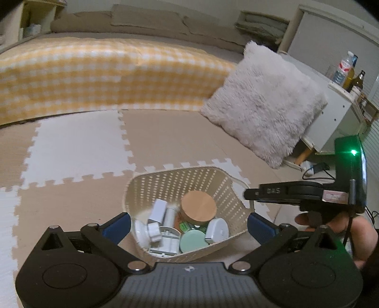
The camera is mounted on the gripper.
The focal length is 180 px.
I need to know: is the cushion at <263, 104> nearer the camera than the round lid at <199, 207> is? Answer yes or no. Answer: No
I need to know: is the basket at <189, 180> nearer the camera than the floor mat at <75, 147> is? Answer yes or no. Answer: Yes
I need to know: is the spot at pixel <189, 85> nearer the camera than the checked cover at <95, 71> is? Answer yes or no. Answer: No
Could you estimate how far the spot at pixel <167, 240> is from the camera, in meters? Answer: 0.290 m
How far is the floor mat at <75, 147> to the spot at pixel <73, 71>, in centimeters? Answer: 23.2 cm
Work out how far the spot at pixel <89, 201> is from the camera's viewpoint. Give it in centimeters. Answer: 30.8 cm
